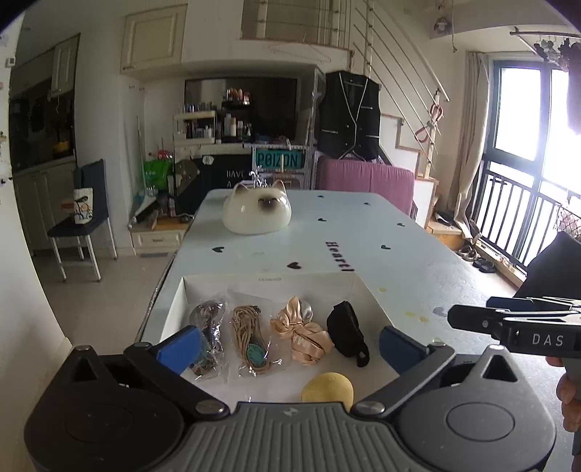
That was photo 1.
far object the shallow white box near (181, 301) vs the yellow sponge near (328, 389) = The shallow white box
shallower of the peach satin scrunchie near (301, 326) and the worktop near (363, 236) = The peach satin scrunchie
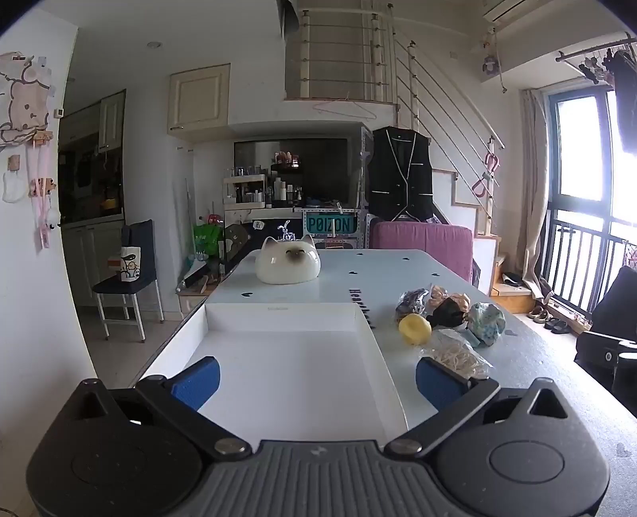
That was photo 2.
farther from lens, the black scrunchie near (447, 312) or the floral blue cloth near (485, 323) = The black scrunchie
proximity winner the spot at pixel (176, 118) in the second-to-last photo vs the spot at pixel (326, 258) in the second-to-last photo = The spot at pixel (326, 258) in the second-to-last photo
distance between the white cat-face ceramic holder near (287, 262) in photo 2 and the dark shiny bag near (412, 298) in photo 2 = 1.1 feet
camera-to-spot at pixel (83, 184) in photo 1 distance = 4.3 feet
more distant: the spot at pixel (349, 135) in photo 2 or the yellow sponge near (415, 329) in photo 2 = The spot at pixel (349, 135) in photo 2
